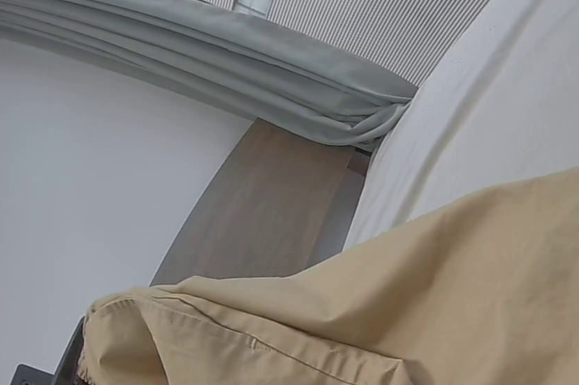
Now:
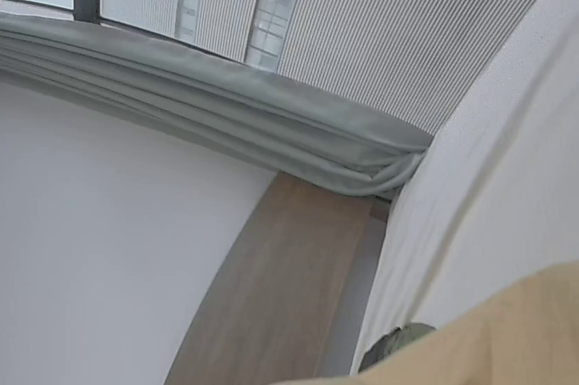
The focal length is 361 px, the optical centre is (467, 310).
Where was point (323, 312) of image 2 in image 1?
[295, 263]
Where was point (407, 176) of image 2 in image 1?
[389, 126]
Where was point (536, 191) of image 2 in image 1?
[517, 112]
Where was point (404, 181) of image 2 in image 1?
[385, 132]
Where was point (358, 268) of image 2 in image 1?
[334, 220]
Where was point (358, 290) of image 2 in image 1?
[333, 242]
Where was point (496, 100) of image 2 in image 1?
[483, 42]
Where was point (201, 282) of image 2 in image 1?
[170, 229]
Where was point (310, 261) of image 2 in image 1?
[284, 211]
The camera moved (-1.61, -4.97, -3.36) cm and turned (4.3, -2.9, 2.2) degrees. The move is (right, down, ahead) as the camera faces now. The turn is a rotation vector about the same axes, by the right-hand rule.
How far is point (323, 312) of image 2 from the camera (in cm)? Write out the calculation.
In image 1: (295, 263)
Lens distortion: too large to triangulate
Depth ≈ 107.9 cm
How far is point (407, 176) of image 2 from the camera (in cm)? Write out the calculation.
In image 1: (389, 126)
Lens distortion: too large to triangulate
Depth ≈ 124.0 cm
